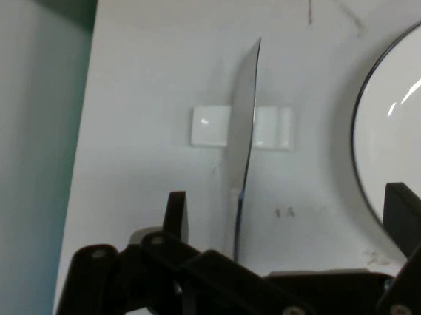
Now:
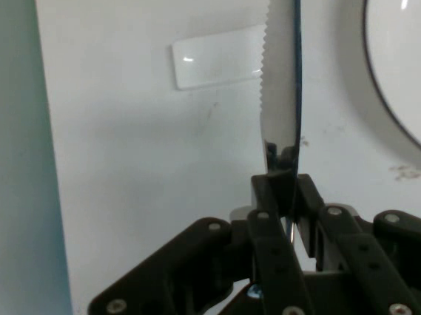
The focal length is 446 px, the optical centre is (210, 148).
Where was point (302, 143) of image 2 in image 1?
[289, 212]
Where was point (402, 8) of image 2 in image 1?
[388, 116]
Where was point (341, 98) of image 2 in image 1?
[329, 181]
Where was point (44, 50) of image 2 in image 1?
[86, 92]
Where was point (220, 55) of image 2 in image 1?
[232, 123]
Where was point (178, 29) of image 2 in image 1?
[202, 97]
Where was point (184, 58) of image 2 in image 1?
[201, 120]
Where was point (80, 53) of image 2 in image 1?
[115, 100]
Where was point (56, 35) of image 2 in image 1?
[99, 82]
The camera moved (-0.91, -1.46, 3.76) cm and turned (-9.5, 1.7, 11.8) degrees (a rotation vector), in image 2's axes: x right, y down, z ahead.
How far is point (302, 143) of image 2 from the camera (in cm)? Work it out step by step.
Same point in image 1: (289, 212)
Lens distortion: small
Without the rotation = (289, 212) rotated by (9.5, -1.7, -11.8) degrees = (279, 122)
Shift in x = 279 - 302 = -23 px
Pixels from centre = 279 - 210 = 69 px
Depth = (focal length * move right - pixels from centre * move ahead) / shift = (446 * (-0.91) - 69 * 3.76) / (-23) = (-405.86 - 259.44) / (-23) = -665.3 / (-23) = 28.9 cm
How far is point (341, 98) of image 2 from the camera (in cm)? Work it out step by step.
Same point in image 1: (329, 181)
Lens distortion: small
Without the rotation = (329, 181) rotated by (9.5, -1.7, -11.8) degrees = (312, 84)
Shift in x = 312 - 341 = -29 px
Pixels from centre = 312 - 210 = 102 px
Depth = (focal length * move right - pixels from centre * move ahead) / shift = (446 * (-0.91) - 102 * 3.76) / (-29) = (-405.86 - 383.52) / (-29) = -789.38 / (-29) = 27.2 cm
